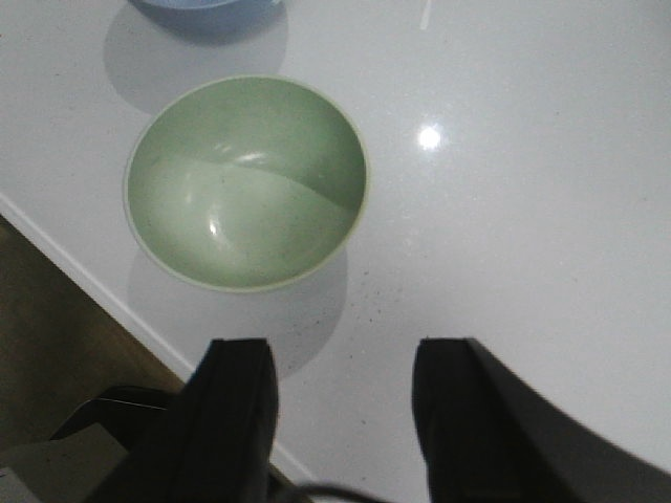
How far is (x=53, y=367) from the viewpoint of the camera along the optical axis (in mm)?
1084

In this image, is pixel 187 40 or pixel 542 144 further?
pixel 187 40

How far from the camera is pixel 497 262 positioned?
329mm

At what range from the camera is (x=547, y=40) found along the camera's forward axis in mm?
389

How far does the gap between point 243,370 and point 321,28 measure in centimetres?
35.2

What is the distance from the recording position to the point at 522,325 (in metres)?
0.314

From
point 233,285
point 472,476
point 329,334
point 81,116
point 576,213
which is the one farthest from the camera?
point 81,116

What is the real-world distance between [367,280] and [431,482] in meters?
0.232

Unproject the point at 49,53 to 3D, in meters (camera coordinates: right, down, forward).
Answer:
(-0.212, -0.139, 0.391)

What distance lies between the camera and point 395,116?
368mm

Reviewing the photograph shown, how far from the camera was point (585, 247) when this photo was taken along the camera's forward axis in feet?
1.087

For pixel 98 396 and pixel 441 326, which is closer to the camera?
pixel 441 326

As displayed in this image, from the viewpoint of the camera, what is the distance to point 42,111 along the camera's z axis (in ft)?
1.225

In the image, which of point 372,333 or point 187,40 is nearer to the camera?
point 372,333

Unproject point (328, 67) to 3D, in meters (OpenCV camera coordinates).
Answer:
(-0.003, -0.127, 0.383)

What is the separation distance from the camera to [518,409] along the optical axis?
8.1cm

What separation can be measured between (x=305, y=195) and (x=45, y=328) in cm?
100.4

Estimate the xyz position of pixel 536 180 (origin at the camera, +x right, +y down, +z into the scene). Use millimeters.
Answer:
(137, -39, 348)

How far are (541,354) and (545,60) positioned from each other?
0.710 feet

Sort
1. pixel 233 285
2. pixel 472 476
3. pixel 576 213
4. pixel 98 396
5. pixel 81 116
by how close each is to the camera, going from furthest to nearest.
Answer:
pixel 98 396 → pixel 81 116 → pixel 576 213 → pixel 233 285 → pixel 472 476

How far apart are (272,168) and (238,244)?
0.181ft

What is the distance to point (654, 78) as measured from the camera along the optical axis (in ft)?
1.234

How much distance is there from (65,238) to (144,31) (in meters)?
0.170
